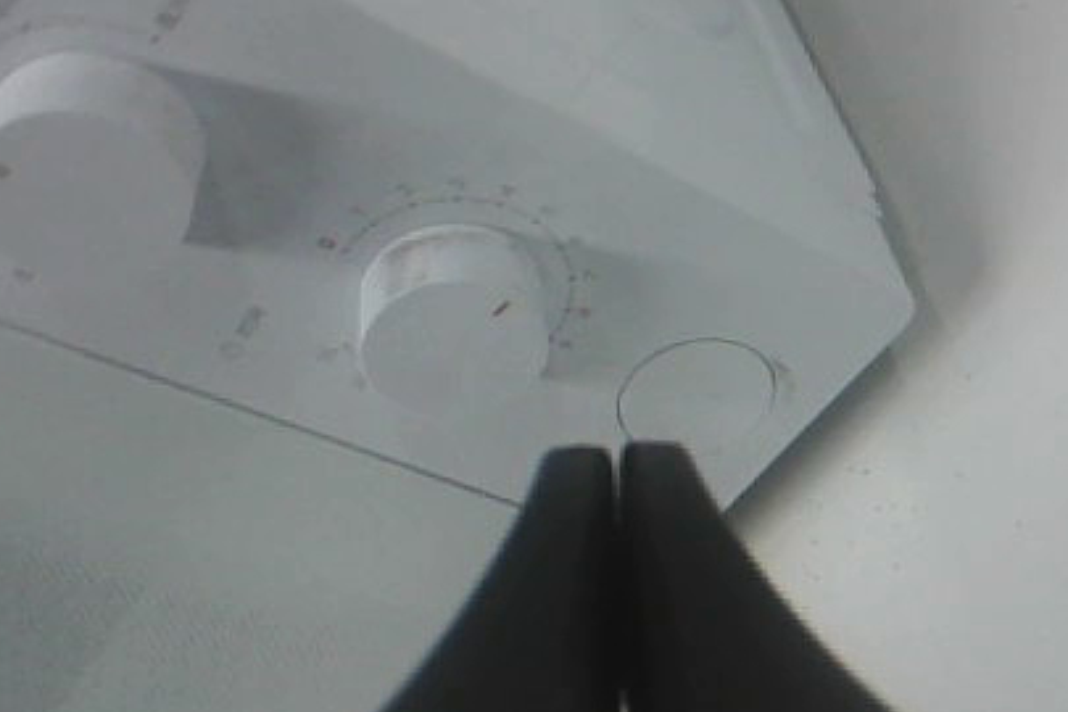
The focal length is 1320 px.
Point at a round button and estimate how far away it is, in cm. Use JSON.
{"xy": [452, 296], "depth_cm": 24.3}
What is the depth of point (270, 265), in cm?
24.9
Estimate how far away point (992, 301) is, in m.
0.286
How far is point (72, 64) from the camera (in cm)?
21.3
